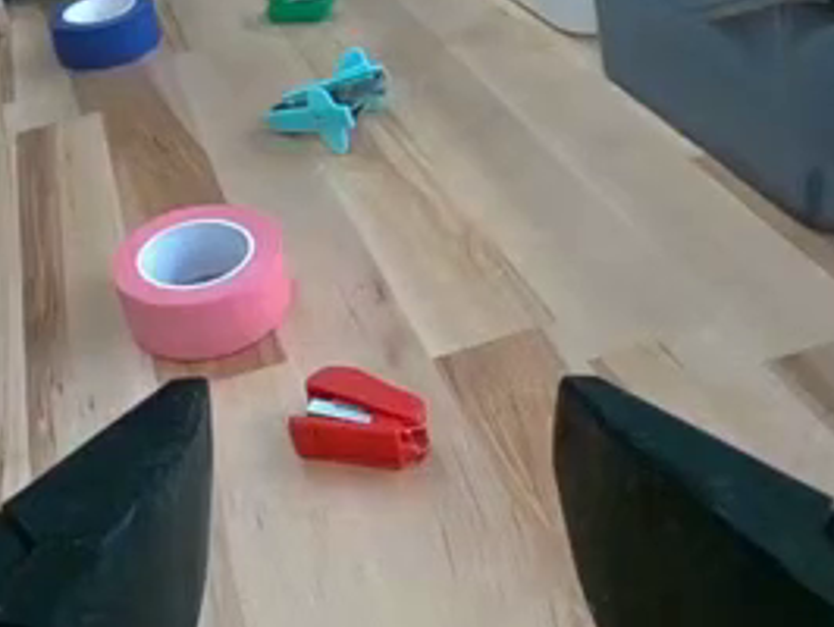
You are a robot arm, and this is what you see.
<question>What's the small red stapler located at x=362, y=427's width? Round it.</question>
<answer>About 0.03 m</answer>
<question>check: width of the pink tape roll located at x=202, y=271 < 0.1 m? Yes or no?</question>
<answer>Yes</answer>
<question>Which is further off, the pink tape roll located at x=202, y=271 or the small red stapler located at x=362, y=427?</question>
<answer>The pink tape roll</answer>
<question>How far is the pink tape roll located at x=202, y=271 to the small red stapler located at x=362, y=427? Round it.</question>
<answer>About 0.10 m</answer>
